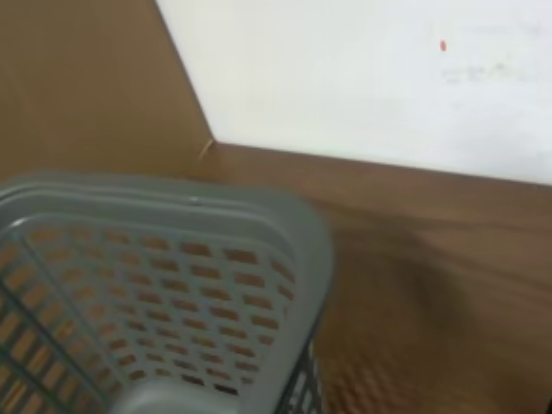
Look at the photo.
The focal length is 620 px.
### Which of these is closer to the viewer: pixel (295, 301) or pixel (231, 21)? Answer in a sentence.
Pixel (295, 301) is nearer.

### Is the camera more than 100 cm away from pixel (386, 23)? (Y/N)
N.

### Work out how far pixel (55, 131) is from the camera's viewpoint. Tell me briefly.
64.4 cm from the camera.

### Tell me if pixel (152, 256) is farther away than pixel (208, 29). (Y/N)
N.

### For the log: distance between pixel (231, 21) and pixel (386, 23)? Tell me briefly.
Somewhere around 18.8 cm.

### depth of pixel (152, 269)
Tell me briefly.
44.0 cm, roughly.

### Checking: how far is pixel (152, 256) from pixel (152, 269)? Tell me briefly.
Approximately 1.7 cm.

